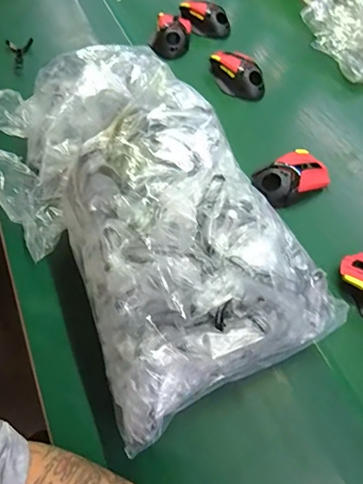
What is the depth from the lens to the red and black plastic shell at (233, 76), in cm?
72.2
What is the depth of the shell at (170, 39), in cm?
78.5
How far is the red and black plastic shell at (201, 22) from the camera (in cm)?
81.3
